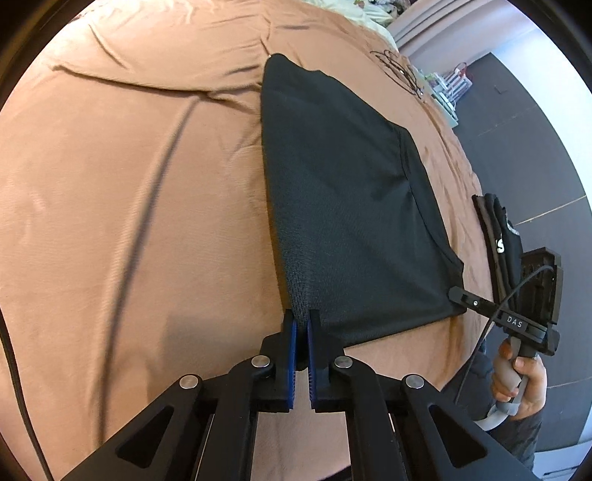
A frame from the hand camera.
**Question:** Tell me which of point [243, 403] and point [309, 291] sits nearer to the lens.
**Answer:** Point [243, 403]

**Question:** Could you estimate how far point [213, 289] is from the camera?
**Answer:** 12.1 centimeters

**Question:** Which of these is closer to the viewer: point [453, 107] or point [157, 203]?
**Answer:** Point [157, 203]

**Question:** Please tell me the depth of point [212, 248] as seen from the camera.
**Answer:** 12.8 centimeters

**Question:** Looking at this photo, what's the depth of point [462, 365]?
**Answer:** 23.7 centimeters

